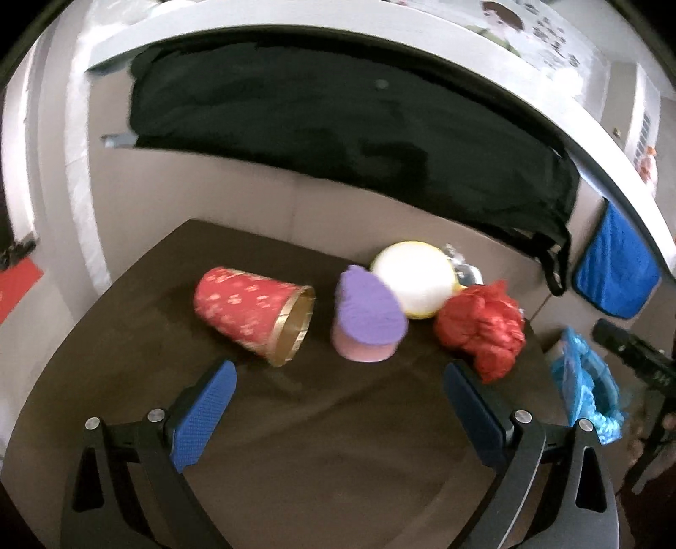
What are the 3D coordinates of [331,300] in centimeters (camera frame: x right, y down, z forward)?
(-0.8, 1.7, 28.6)

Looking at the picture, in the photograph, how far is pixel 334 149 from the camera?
259mm

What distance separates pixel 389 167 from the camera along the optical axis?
0.267 metres

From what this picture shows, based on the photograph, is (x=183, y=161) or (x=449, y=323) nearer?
(x=449, y=323)

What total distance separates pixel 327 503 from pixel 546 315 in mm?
460

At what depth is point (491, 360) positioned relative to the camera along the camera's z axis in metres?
0.228

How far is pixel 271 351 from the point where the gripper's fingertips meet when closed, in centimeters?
6.2

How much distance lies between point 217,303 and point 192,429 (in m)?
0.131

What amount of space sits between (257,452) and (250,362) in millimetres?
76

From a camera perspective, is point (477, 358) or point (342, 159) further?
point (342, 159)

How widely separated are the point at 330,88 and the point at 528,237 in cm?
32.7

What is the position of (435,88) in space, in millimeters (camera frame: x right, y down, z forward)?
(105, -216, 209)

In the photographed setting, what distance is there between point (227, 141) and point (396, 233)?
9.91 inches

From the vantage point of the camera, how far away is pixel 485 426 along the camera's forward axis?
6.6 centimetres

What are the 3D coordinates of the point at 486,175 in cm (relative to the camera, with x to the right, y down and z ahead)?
(17.6, -13.0, 25.3)

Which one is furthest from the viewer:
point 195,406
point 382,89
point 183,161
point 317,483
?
point 183,161

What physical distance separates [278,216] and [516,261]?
353mm

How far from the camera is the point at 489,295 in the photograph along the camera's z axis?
0.236 m

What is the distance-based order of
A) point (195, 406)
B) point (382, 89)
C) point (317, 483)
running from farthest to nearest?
point (382, 89) > point (317, 483) > point (195, 406)

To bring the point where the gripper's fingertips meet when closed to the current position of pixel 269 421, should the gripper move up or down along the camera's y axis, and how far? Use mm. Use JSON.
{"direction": "down", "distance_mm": 64}

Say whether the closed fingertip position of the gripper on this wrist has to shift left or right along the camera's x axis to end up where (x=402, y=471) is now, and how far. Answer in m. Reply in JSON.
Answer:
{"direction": "right", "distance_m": 0.048}

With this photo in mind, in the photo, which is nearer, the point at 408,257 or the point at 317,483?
the point at 317,483

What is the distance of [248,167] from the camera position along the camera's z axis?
30.4 cm

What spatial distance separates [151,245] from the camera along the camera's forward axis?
1.328 feet

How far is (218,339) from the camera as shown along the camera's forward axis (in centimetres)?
20.7

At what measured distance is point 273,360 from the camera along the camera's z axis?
0.177 meters

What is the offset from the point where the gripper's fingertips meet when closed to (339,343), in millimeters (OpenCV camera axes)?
(0, 17, 99)
